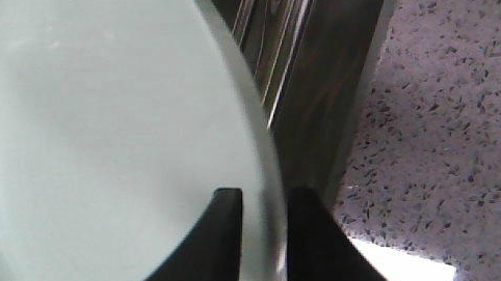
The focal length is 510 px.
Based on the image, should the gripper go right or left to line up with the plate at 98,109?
left
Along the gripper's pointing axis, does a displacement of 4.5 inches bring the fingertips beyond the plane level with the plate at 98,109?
Yes
